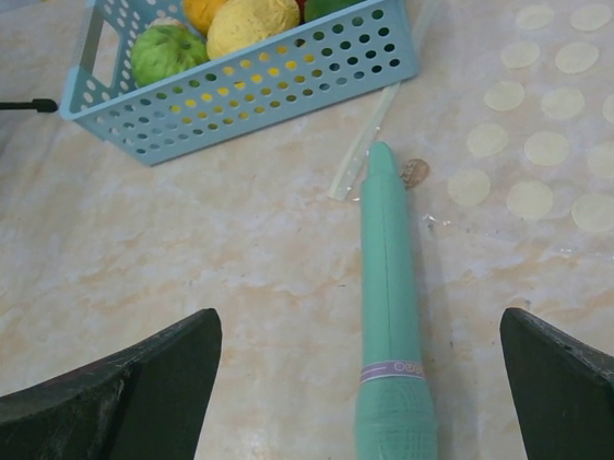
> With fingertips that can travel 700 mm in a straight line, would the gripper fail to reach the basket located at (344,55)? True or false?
False
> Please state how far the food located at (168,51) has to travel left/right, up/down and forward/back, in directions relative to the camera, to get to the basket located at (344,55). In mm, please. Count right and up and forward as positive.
(+155, -24, -47)
